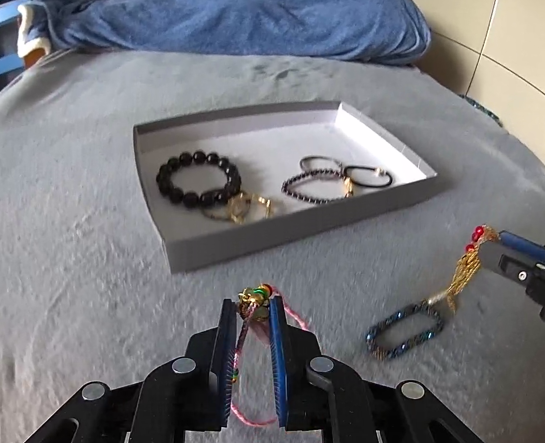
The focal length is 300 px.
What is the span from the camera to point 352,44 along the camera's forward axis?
2.621 feet

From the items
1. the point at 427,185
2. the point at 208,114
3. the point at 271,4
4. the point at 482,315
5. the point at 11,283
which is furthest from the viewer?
the point at 271,4

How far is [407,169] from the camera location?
33.1 centimetres

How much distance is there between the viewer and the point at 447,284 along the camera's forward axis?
0.759 feet

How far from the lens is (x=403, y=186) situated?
26.6cm

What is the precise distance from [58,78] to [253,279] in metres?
0.66

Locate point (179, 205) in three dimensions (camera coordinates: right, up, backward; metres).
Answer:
(-0.082, 0.015, -0.255)

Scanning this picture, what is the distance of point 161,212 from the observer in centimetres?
24.6

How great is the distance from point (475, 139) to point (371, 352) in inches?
22.67

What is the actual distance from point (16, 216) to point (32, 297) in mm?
108

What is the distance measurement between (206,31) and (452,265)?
0.85 meters

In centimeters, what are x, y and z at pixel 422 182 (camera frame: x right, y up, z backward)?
(15.5, 4.1, -27.9)

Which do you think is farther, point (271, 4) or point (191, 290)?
point (271, 4)

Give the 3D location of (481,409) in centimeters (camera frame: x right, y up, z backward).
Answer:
(15.8, -13.4, -14.5)

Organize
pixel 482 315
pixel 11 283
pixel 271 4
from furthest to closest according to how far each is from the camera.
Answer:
pixel 271 4 → pixel 482 315 → pixel 11 283

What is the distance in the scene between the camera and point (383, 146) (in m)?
0.36

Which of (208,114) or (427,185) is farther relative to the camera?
(208,114)

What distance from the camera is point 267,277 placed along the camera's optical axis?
21.5 centimetres

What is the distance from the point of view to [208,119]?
1.090ft

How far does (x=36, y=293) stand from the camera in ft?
0.55

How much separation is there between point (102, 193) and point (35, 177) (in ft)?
0.35

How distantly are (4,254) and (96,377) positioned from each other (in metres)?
0.15

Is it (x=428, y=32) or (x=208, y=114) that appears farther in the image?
(x=428, y=32)
